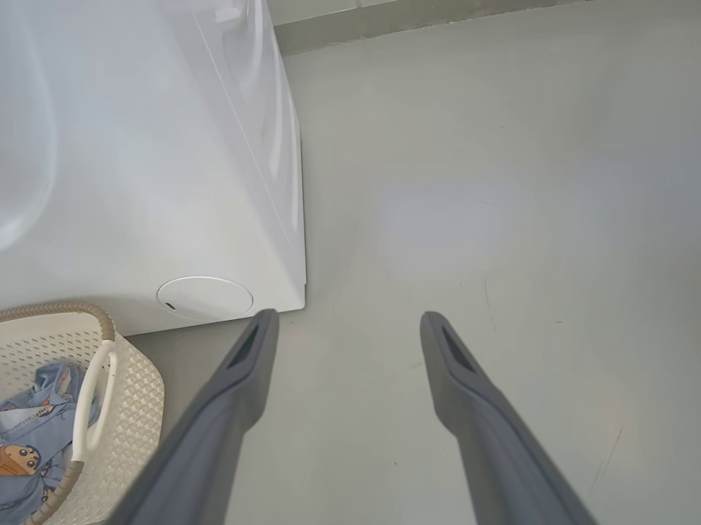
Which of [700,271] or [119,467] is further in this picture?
[700,271]

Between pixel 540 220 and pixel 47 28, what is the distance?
51.4cm

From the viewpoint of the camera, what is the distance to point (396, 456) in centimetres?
35.4

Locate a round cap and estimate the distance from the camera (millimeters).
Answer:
(206, 298), 396 millimeters

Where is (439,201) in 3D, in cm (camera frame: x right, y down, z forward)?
(13.0, -8.8, 52.3)

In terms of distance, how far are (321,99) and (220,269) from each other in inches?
18.96

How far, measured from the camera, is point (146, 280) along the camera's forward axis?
1.161ft

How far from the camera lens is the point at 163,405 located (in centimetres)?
40.7

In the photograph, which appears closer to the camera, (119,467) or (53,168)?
(53,168)

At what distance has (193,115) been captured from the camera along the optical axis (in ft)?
0.697

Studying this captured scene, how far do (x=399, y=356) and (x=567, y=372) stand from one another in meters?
0.171

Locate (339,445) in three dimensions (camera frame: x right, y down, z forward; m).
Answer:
(-0.011, 0.188, 0.367)

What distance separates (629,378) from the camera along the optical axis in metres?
0.362

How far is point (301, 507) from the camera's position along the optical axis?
34.1 centimetres

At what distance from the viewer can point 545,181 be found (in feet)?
1.691

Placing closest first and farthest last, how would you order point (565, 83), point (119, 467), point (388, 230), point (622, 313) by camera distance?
point (119, 467), point (622, 313), point (388, 230), point (565, 83)

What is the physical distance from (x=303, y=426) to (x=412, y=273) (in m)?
0.222

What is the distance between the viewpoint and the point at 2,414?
36.5 centimetres

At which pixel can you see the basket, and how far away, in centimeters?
[141,394], 36.1 centimeters
